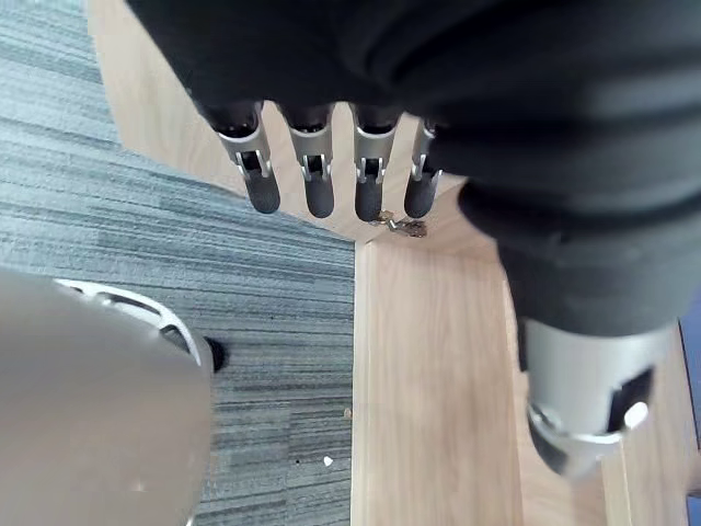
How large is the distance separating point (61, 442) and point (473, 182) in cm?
15.0

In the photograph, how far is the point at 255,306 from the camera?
59.5 centimetres

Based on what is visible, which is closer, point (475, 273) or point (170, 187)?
point (170, 187)

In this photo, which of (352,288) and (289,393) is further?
(352,288)

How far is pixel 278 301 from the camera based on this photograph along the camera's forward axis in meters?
0.614

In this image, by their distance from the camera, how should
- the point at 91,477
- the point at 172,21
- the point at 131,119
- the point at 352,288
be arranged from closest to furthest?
the point at 172,21
the point at 91,477
the point at 131,119
the point at 352,288

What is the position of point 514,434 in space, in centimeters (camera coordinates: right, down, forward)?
(31.9, 33.8, 69.3)

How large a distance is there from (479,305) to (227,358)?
51.8 cm

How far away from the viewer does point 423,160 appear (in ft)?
0.446

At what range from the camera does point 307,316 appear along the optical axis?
0.632m

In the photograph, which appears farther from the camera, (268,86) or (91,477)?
(91,477)

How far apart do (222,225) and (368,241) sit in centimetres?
27.0

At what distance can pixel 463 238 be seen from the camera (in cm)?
61.4

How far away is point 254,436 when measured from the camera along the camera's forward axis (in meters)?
0.549

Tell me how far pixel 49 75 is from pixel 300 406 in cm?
68.8

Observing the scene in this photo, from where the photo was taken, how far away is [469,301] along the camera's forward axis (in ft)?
2.356

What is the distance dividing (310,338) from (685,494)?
0.512 meters

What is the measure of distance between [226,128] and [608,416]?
0.128m

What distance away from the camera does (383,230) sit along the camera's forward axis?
596 millimetres

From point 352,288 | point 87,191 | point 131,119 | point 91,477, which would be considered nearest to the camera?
point 91,477

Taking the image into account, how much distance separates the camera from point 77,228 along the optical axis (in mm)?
506

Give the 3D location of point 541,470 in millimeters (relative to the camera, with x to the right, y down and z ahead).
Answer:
(346, 381, 638)

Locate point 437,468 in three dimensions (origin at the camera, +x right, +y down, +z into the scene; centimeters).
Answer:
(13.8, 35.4, 60.0)
